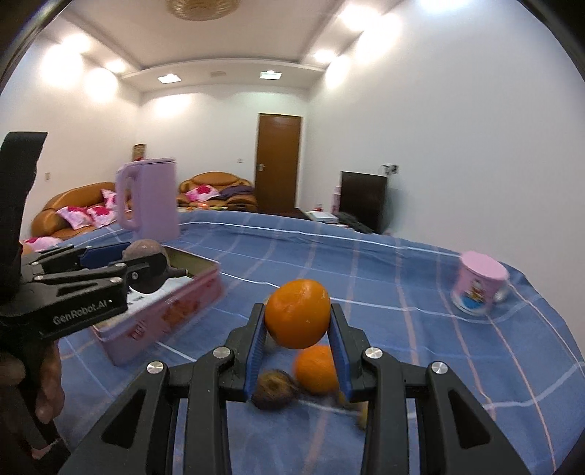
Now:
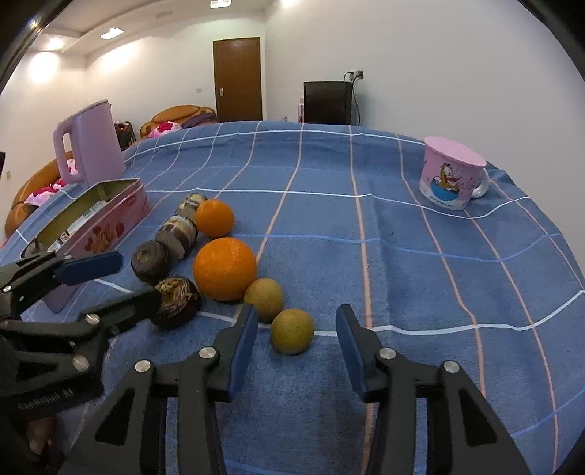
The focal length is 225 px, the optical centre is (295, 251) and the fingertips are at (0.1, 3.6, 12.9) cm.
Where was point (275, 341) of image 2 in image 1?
[359, 424]
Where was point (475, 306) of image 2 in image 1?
[492, 392]
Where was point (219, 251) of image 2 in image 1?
[320, 358]
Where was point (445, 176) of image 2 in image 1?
[474, 289]
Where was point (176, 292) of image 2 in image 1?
[284, 385]
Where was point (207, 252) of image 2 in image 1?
[308, 357]
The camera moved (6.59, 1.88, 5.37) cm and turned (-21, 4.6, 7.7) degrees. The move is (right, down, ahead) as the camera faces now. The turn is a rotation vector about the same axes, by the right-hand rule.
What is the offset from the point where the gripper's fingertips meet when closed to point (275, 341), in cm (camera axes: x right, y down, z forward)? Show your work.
Same point in image 1: (359, 424)
Lens distortion: too large to triangulate
Estimated depth ~ 12.1 cm
Right of the camera ~ -1.1 cm
Down from the camera ~ 5.1 cm
From the fingertips = (right, down, depth) - fingertips = (-1.1, 5.1, 12.1) - (0.1, 3.6, 12.9) = (-1.2, 1.5, -0.8) cm
If I closed now, would that point be between the fingertips? maybe
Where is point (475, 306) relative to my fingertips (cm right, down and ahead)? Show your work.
Same point in image 1: (492, 392)
Lens distortion: too large to triangulate
Estimated depth ~ 13.9 cm
Right of the camera ~ 15.1 cm
Down from the camera ~ 4.6 cm
From the fingertips = (right, down, depth) - fingertips = (15.1, 4.6, 13.9) - (0.1, 3.6, 12.9) = (15.0, 1.0, 1.0) cm
If I closed now, would that point be between the fingertips? no
